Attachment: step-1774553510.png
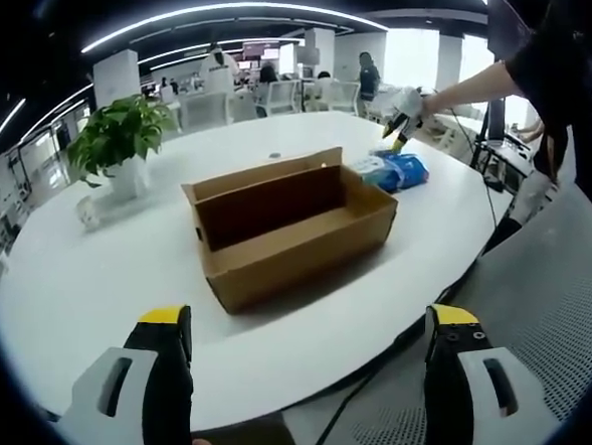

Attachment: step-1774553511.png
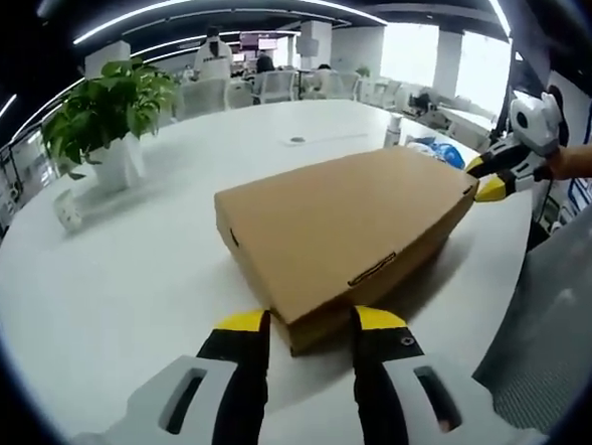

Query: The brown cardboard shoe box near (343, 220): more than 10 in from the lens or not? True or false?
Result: False.
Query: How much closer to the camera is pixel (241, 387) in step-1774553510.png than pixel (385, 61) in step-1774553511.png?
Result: 152.2 in.
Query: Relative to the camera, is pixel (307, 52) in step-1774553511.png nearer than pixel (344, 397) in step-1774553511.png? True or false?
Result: False.
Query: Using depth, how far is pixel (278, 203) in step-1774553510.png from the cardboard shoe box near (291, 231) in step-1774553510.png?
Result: ~2.2 in.
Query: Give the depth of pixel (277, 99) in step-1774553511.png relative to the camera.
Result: ~100.4 in.
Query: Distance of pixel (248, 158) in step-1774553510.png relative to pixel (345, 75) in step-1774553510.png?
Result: ~260.1 in.
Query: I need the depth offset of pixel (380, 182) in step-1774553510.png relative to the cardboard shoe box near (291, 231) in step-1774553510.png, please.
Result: ~2.4 in.
